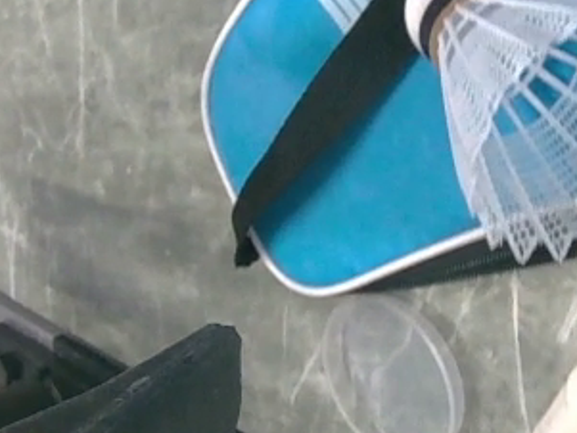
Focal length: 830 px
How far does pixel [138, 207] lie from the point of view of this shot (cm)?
Depth: 42.5 cm.
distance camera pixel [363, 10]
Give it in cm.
It's about 24.2 cm away.
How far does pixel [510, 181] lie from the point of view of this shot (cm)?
Maybe 17.4 cm.
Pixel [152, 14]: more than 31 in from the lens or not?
no
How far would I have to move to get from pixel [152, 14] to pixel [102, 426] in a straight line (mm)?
I get 293 mm.
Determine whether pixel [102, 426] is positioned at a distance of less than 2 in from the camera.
no
